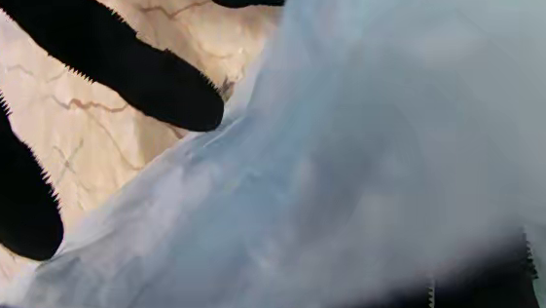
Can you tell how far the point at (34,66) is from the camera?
Estimated at 407mm.

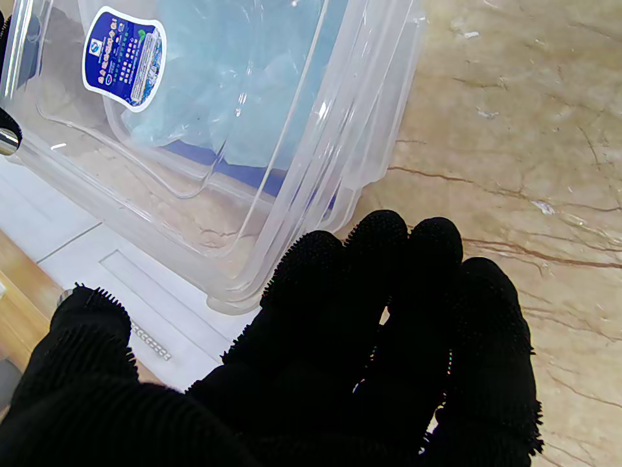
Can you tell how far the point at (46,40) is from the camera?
Estimated at 182mm.

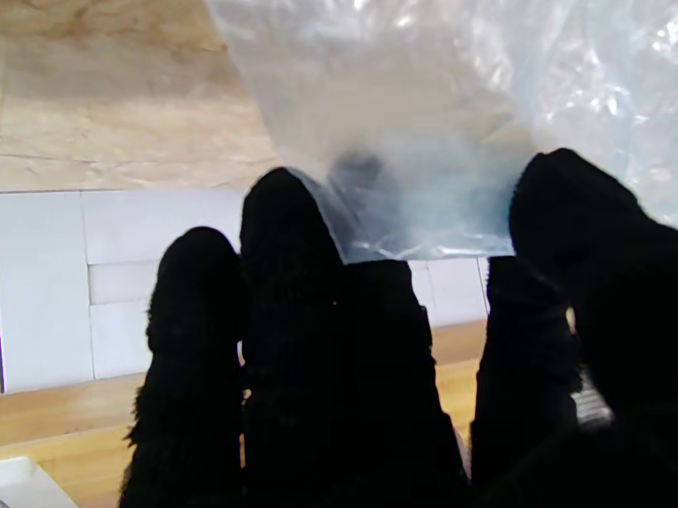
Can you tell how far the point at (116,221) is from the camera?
Estimated at 326mm.

